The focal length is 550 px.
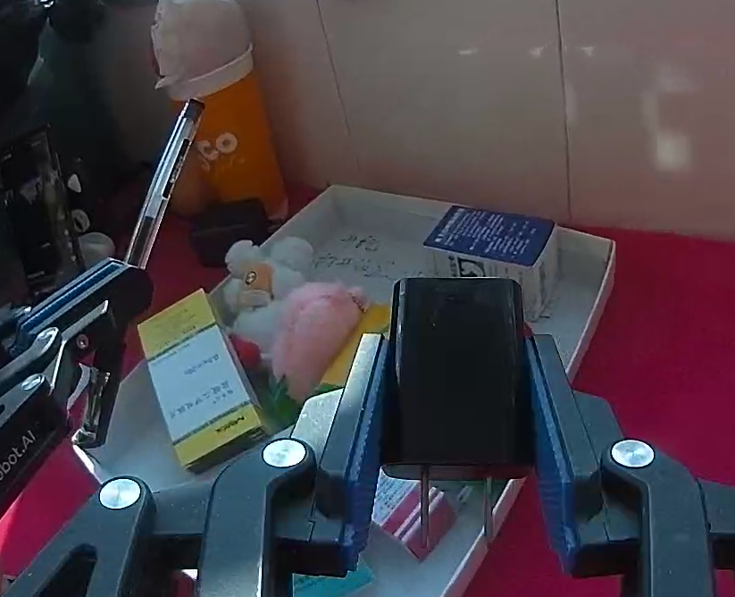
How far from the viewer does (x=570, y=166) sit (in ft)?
1.297

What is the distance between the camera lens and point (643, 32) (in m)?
0.296

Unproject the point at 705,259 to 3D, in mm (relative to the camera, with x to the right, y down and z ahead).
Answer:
(250, -23, 355)

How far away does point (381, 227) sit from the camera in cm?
46.2

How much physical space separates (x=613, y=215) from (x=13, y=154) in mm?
551

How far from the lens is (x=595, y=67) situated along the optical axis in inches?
13.05

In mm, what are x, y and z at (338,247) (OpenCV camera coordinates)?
(-25, -43, 470)

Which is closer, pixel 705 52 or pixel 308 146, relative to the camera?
pixel 705 52

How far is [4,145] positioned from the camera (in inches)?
17.45

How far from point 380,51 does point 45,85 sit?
411 mm

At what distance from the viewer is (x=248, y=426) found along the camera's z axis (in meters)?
0.300

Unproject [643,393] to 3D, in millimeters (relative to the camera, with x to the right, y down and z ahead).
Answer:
(161, 61, 297)

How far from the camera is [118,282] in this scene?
189mm

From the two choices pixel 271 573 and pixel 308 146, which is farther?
pixel 308 146

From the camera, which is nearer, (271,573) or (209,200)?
(271,573)

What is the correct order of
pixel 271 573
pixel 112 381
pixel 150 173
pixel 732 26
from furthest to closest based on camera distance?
pixel 150 173 → pixel 732 26 → pixel 112 381 → pixel 271 573

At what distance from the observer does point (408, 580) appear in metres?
0.257

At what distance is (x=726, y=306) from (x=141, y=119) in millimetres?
642

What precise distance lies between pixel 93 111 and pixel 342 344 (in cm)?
52.4

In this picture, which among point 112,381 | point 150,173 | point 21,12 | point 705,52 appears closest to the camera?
point 112,381

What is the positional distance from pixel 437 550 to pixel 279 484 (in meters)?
0.220

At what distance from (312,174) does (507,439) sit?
471mm

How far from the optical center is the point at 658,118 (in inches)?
13.03
